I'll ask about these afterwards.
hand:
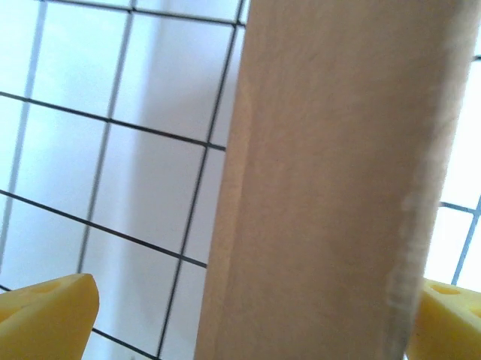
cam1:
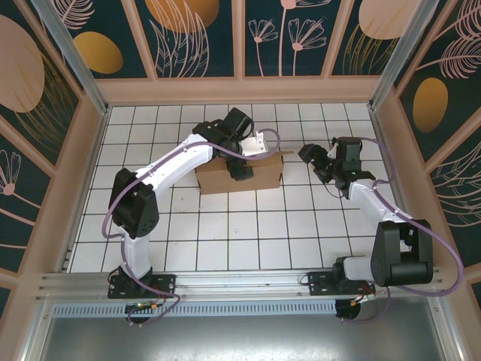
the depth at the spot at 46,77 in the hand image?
0.289 metres.
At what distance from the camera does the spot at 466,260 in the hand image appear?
0.200 metres.
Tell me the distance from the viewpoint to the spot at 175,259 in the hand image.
0.260 metres.
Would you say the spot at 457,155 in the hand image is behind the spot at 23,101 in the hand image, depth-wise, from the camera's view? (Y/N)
N.
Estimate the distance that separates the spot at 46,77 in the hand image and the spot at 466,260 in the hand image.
0.388 metres.
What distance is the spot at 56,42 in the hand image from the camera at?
0.285 metres.
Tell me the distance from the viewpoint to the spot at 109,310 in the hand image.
0.280 metres.
